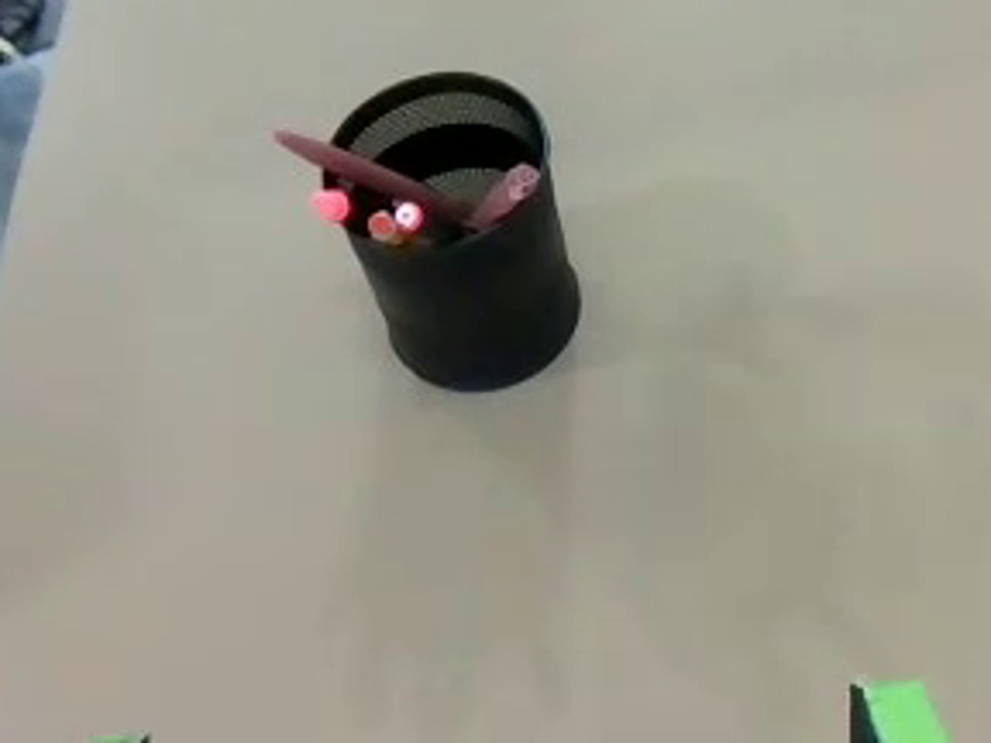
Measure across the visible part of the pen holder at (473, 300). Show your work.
Physical span ≈ 12.4 cm
Edges: (425, 76), (489, 385)
Span in the image = √((489 - 425)² + (385 - 76)²) = 316 px
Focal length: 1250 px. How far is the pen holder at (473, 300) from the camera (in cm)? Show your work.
Depth = focal length · physical span / span in the image = 1250 · 12.4 / 316 = 49.1 cm
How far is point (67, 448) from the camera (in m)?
0.531
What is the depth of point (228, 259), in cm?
56.4
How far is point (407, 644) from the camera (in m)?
0.460
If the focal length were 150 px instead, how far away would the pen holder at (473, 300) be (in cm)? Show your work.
Depth = focal length · physical span / span in the image = 150 · 12.4 / 316 = 5.9 cm
